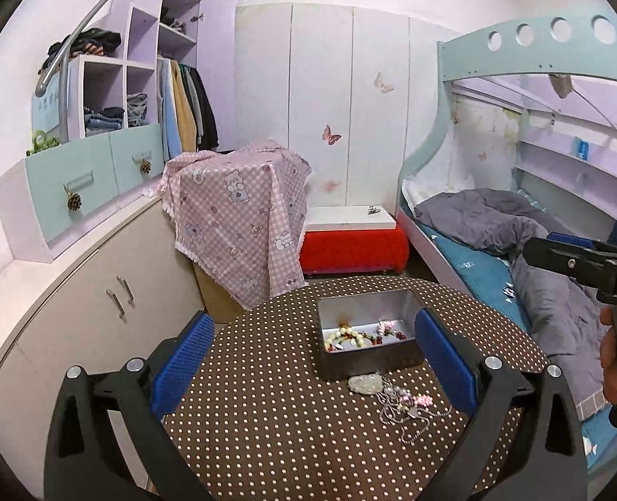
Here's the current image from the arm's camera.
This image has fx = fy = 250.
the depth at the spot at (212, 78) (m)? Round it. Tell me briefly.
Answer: The spot at (212, 78) is at a depth of 1.20 meters.
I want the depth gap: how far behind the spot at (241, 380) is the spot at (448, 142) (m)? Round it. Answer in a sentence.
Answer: Relative to the spot at (241, 380), the spot at (448, 142) is further back by 1.19 meters.
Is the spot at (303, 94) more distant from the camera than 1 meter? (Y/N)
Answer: Y
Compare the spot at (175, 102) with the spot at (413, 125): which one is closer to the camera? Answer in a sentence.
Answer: From the camera's viewpoint, the closer of the spot at (175, 102) and the spot at (413, 125) is the spot at (175, 102).
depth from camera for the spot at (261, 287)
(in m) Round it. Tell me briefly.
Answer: The scene depth at the spot at (261, 287) is 1.09 meters.
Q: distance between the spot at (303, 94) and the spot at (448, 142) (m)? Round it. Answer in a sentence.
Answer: Measured point to point, the spot at (303, 94) and the spot at (448, 142) are 1.06 meters apart.
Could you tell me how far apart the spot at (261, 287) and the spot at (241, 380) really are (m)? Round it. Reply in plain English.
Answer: Straight-line distance, the spot at (261, 287) to the spot at (241, 380): 0.81 meters.
